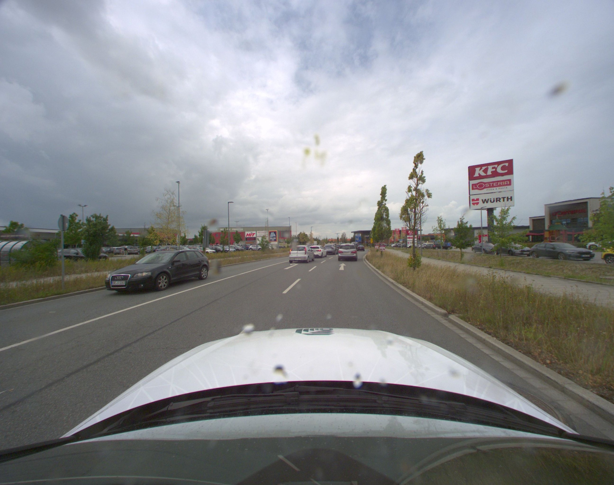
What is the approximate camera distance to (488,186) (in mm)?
53274

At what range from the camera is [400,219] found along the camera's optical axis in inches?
436

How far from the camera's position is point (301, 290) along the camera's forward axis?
774 cm

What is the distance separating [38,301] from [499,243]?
25.8 m

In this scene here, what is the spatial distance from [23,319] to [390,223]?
2293 centimetres

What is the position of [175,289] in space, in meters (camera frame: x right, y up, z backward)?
(-4.96, -1.73, -8.40)

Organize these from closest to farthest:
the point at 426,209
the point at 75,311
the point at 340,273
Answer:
the point at 75,311, the point at 426,209, the point at 340,273

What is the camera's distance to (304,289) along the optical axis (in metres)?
7.79

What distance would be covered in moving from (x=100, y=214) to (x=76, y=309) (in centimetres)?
2186

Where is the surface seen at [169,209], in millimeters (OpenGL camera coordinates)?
(-13957, 3078, -22612)

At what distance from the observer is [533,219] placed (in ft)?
183

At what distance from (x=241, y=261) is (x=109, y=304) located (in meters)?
15.6

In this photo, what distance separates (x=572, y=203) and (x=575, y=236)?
2217 inches

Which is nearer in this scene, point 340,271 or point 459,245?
point 340,271

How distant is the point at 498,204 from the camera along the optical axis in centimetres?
5234

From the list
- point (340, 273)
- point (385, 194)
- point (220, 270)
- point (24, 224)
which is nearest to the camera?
point (340, 273)

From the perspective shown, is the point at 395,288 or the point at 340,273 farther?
the point at 340,273

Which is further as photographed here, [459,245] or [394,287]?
[459,245]

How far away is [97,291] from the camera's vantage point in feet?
28.0

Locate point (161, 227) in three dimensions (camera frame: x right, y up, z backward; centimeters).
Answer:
(-1438, 132, -2205)

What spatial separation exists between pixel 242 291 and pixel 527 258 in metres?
26.5

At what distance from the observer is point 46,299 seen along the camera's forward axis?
707cm

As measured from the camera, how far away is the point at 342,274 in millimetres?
11548
